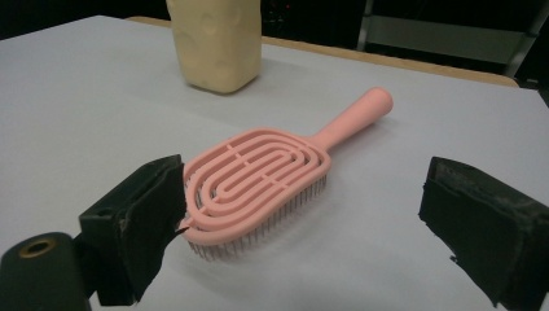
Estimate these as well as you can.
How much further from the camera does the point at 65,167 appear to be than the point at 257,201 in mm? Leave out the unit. 73
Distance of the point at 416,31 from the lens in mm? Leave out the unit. 1523
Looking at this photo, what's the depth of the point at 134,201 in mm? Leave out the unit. 65
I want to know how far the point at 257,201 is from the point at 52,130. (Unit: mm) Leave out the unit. 247
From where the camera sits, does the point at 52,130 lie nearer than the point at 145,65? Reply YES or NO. YES
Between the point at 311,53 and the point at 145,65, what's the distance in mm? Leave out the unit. 252
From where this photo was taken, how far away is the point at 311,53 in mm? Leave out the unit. 449
